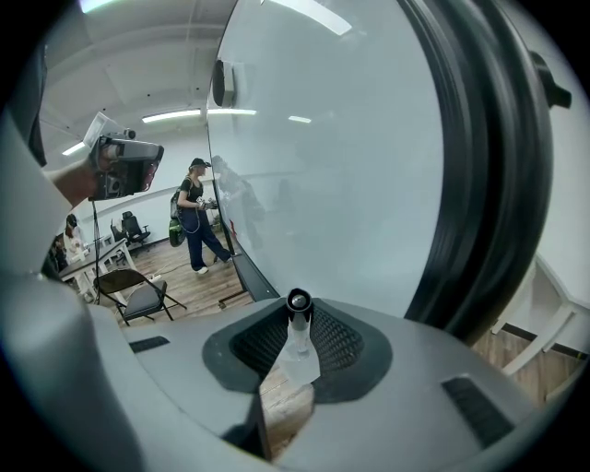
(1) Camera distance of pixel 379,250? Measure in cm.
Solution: 7.6
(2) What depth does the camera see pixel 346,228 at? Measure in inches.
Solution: 3.7
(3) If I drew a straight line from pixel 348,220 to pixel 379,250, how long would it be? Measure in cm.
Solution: 2.8
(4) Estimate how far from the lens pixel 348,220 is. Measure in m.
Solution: 0.090
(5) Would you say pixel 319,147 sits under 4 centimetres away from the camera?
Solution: No
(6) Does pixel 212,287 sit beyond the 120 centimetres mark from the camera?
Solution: Yes
